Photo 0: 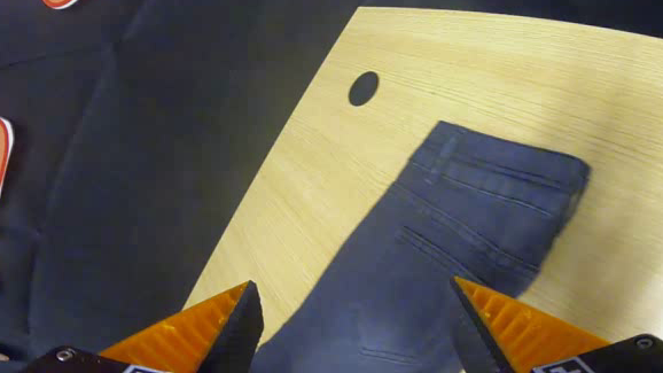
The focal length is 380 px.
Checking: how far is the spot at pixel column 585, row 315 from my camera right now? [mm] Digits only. 199
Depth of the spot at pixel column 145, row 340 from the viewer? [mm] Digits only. 98
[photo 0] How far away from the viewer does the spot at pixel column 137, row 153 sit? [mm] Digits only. 466
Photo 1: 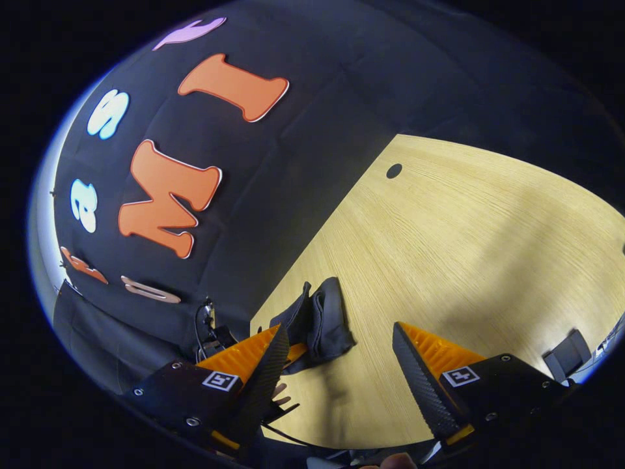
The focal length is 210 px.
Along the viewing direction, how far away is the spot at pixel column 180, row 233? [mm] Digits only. 544
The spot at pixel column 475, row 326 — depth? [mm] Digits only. 180
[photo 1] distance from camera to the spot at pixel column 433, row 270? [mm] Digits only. 283
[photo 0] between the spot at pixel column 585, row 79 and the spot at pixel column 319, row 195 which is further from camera spot at pixel column 319, row 195
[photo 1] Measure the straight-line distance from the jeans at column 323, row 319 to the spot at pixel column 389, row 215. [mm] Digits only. 295
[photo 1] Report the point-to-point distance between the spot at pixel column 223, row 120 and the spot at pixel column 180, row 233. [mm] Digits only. 382
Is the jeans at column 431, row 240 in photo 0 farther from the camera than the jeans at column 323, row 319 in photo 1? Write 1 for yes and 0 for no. 0
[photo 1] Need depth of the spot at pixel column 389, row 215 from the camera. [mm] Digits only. 437
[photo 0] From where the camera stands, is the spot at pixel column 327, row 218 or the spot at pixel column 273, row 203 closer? spot at pixel column 327, row 218
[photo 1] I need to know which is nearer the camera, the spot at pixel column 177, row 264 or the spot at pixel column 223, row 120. spot at pixel column 223, row 120
